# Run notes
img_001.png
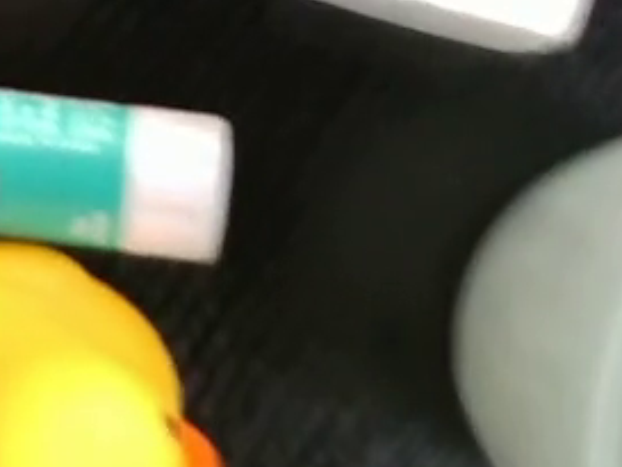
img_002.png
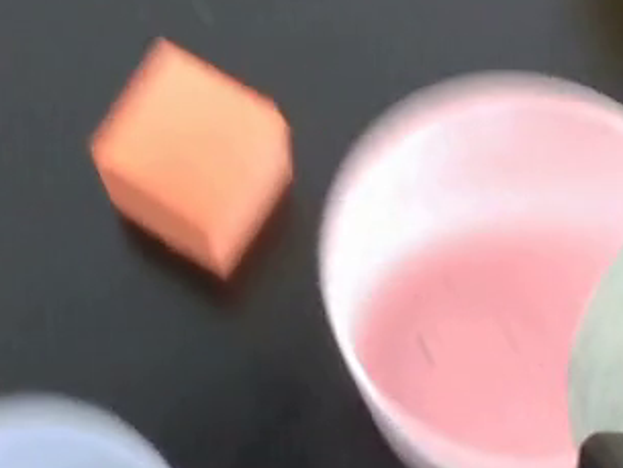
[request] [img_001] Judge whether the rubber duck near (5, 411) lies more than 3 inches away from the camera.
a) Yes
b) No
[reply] a
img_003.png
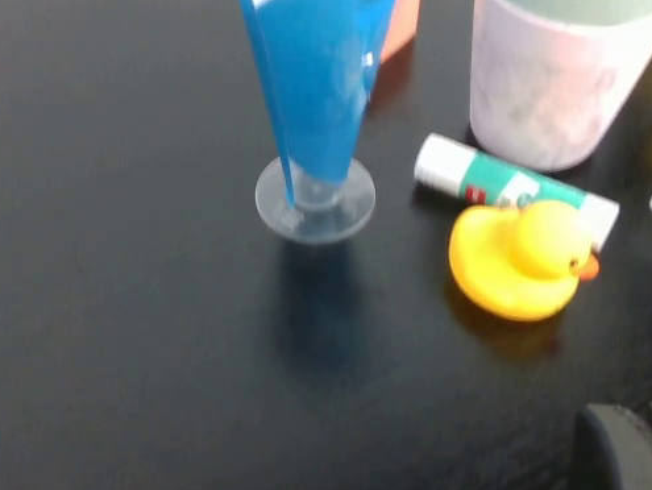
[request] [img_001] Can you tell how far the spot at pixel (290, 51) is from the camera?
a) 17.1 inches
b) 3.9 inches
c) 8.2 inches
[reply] c
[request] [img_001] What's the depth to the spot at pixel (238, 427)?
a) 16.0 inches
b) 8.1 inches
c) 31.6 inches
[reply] b
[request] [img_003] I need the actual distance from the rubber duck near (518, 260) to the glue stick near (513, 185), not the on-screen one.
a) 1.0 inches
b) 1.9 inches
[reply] b
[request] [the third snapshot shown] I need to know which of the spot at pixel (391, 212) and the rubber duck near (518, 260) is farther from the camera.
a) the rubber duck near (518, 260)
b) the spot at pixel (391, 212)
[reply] b
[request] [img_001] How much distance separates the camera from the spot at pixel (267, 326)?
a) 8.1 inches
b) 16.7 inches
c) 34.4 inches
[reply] a
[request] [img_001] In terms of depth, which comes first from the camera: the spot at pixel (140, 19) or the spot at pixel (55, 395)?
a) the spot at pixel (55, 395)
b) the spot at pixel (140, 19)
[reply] a
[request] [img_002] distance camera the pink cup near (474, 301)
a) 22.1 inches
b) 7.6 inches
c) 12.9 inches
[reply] c
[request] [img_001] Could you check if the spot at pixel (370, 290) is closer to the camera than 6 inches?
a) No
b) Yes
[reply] a
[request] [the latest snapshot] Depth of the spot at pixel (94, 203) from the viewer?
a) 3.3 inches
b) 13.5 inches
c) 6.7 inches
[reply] b
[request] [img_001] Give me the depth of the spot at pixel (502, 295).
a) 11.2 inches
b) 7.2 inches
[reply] b
